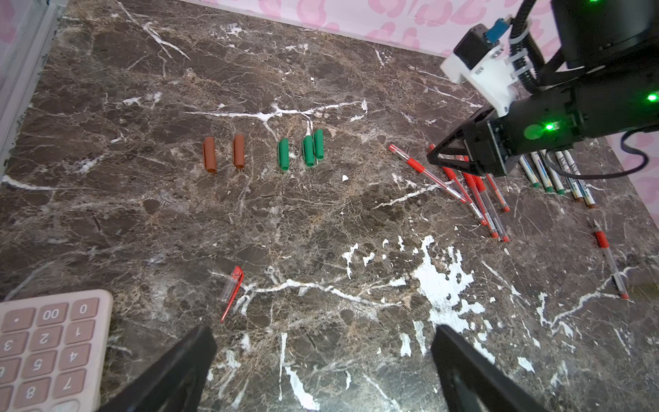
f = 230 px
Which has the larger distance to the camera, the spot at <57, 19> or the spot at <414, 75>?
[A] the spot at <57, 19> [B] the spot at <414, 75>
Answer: B
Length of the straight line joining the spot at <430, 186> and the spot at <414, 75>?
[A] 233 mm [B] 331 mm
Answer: A
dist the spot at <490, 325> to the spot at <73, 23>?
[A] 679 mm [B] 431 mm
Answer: A
